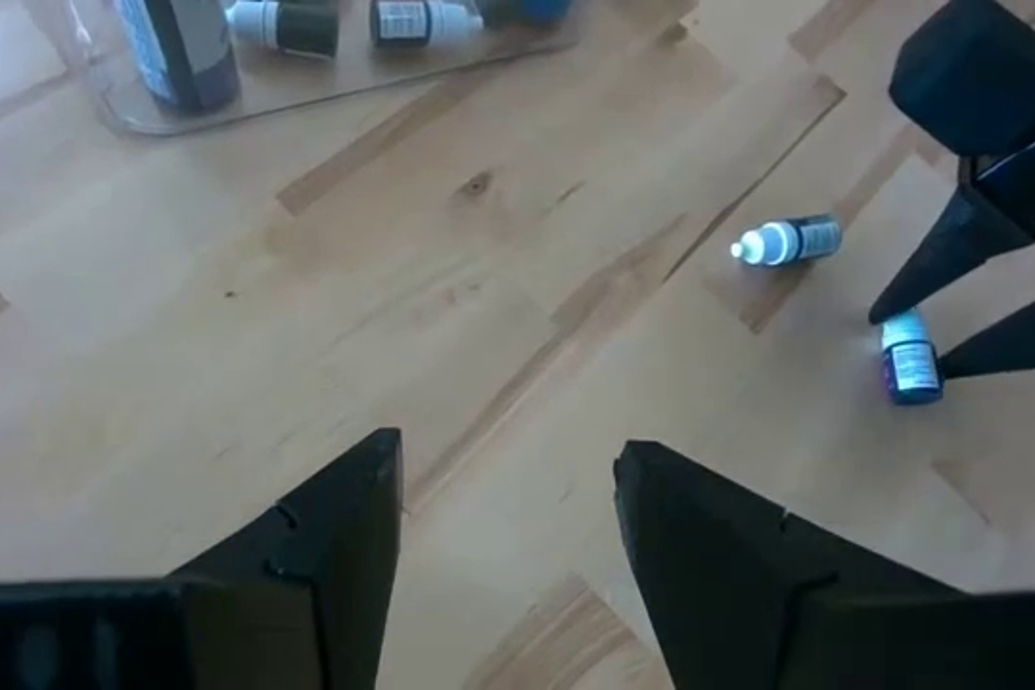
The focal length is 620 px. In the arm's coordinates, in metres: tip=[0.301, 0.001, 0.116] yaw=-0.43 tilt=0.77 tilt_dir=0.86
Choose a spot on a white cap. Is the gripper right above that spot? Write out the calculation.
White cap: at (903, 328)
Where the gripper would land: (399, 535)
Offset right in the picture ~ 0.223 m
Offset up in the picture ~ 0.092 m
Picture right, in the arm's axes = (cos(yaw), sin(yaw)) = (cos(-0.43), sin(-0.43)) = (0.909, -0.417)
Picture up, in the arm's axes = (-sin(yaw), cos(yaw)) = (0.417, 0.909)
Move = offset right * picture right + offset up * picture up = 0.223 * (0.909, -0.417) + 0.092 * (0.417, 0.909) = (0.241, -0.009) m
New position = tip + move = (0.301, 0.001) + (0.241, -0.009) = (0.542, -0.008) m
Length of the move = sqrt(0.241**2 + (-0.009)**2) = 0.241 m
Lined up (within 0.02 m)? 0.241 >= 0.02, so no
